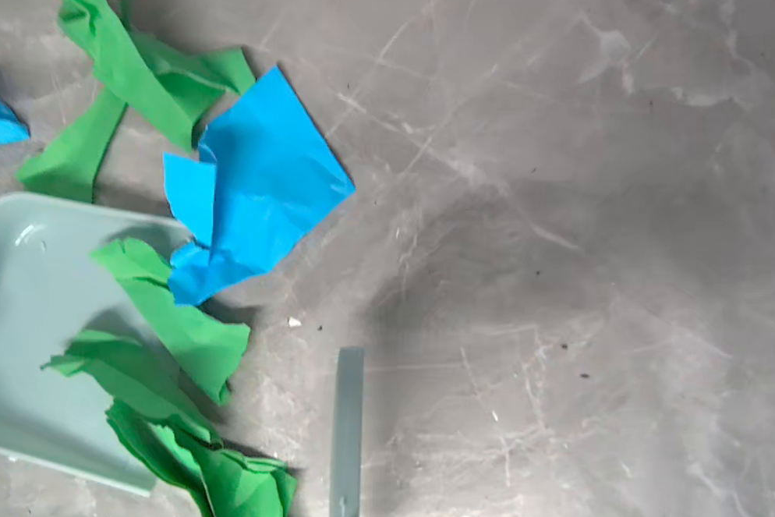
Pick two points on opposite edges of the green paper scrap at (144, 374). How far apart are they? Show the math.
True size ≈ 2.9 cm
Endpoints: (129, 406), (155, 354)
Size in pixels = √((155 − 129)² + (406 − 354)²) = 58 px
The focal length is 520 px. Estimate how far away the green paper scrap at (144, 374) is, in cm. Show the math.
Distance from the camera = focal length × true size / size in pixels = 520 × 2.9 / 58 = 26.0 cm
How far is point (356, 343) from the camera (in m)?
0.243
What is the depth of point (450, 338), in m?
0.233
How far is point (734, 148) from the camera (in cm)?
20.6
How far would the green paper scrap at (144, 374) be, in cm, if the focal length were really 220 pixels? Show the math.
Distance from the camera = focal length × true size / size in pixels = 220 × 2.9 / 58 = 11.0 cm
